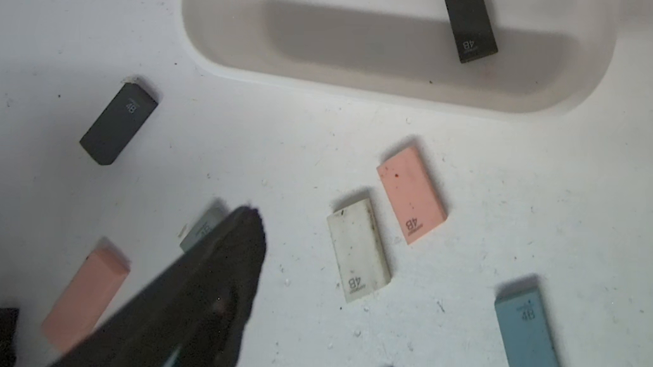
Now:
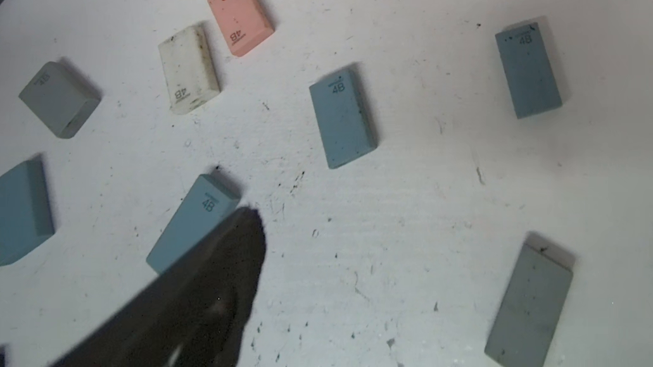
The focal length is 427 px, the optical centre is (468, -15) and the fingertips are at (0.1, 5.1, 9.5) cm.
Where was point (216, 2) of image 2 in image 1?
[389, 178]
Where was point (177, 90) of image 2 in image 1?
[350, 277]
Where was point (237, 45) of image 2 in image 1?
[412, 235]
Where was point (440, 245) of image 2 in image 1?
out of view
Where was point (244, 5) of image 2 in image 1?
[420, 187]
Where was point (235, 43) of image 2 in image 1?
[412, 233]
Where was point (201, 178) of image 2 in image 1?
out of view
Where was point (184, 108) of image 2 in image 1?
[356, 296]
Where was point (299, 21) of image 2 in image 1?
[473, 210]
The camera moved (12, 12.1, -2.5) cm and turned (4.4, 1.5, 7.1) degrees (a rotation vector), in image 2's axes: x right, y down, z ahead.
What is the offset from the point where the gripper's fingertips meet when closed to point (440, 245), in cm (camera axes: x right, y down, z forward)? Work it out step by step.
In image 1: out of view, so can't triangulate
Depth ≈ 21.4 cm
Right of the camera ≈ -1.4 cm
Down from the camera ≈ 12.2 cm
From the fingertips = (right, down, depth) - fingertips = (-1.4, 12.2, 21.4) - (0.1, 5.1, 9.5) = (-1.5, 7.1, 11.9) cm
Between the fingers? no
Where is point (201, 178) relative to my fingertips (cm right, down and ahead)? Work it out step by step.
In image 1: out of view, so can't triangulate
Depth ≈ 23.2 cm
Right of the camera ≈ -14.6 cm
Down from the camera ≈ 9.8 cm
From the fingertips = (right, down, depth) - fingertips = (-14.6, 9.8, 23.2) - (0.1, 5.1, 9.5) = (-14.7, 4.7, 13.7) cm
Between the fingers? no
